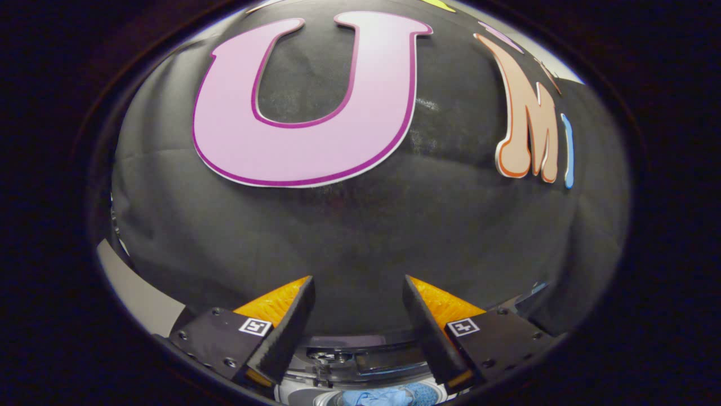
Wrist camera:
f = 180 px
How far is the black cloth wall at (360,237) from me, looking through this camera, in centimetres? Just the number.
21.5
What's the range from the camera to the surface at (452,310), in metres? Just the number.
0.088
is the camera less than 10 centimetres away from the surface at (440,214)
No
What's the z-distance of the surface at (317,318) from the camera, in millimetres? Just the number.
267
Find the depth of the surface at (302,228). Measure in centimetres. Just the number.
20.1
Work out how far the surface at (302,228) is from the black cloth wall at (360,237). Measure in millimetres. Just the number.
69
